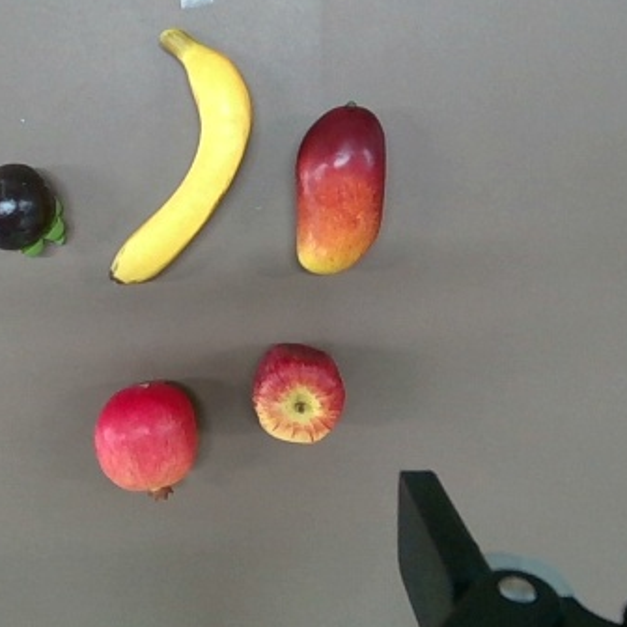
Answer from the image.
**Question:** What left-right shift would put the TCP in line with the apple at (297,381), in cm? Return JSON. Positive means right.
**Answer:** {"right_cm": 5.4}

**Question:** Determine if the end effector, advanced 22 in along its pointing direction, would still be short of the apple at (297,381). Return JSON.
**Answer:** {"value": false}

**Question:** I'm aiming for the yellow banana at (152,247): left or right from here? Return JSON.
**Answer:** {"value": "left"}

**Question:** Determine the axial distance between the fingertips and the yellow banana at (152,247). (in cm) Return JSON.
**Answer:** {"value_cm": 36.1}

